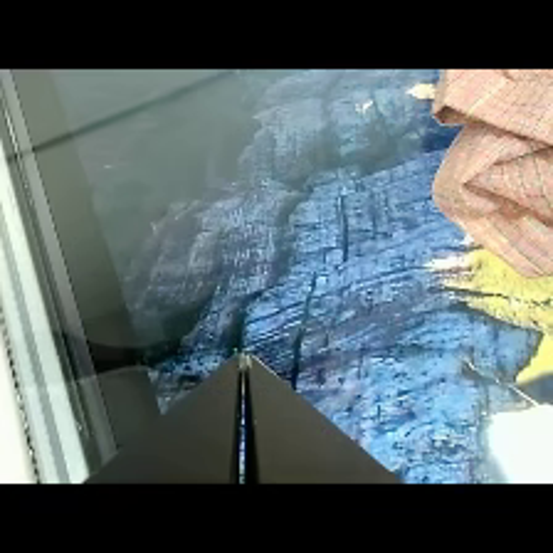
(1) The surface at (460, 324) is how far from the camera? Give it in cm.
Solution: ~44.7 cm.
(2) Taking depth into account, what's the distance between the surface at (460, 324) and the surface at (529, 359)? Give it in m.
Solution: ~0.055 m.
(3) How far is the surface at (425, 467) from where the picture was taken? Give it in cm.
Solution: ~41.0 cm.
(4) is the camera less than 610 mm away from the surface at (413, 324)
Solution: Yes.
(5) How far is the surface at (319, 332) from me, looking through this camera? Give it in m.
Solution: ~0.449 m.
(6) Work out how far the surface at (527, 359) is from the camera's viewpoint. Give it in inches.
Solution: ~16.9 in.
